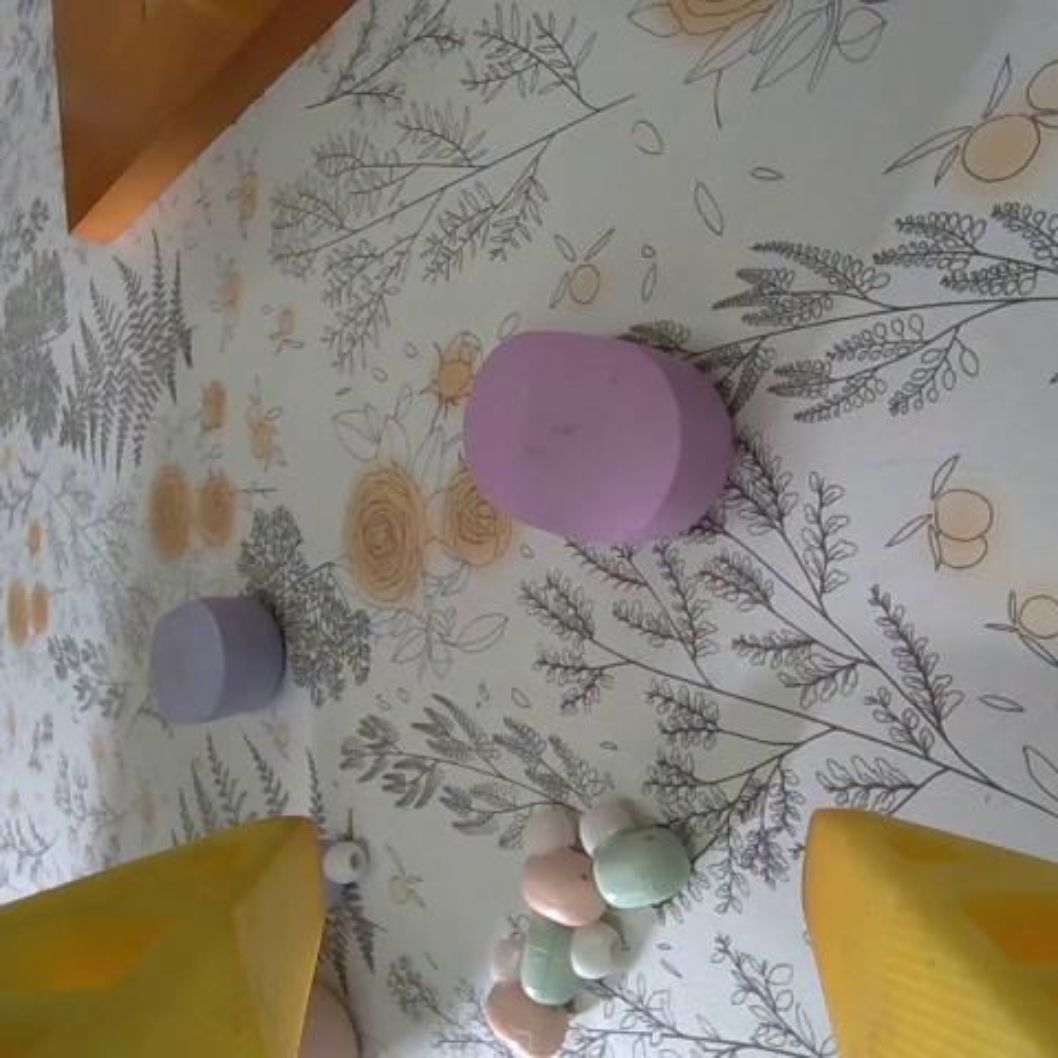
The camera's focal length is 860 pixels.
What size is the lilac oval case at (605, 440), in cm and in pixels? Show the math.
Actual span ≈ 5.9 cm
Edges: (466, 422), (733, 457)
Apparent span = sqrt((733 - 466)^2 + (457 - 422)^2) = 269 px
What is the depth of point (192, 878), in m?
0.08
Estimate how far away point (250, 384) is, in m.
0.31
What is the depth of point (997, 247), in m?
0.14
